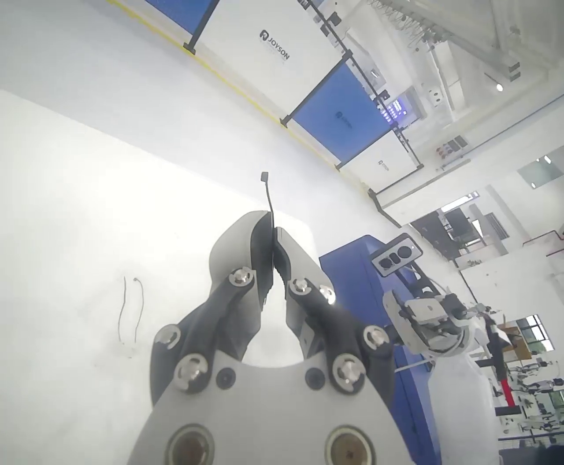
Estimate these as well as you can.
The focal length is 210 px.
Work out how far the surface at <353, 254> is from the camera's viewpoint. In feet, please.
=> 2.4 ft.
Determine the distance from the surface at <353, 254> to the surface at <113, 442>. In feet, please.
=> 2.4 ft.
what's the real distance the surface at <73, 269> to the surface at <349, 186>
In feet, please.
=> 14.3 ft.
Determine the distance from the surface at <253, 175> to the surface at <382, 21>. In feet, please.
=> 16.1 ft.
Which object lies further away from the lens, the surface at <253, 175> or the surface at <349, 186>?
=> The surface at <349, 186>.
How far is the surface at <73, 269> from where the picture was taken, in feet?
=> 0.9 ft.
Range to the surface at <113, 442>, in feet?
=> 0.7 ft.
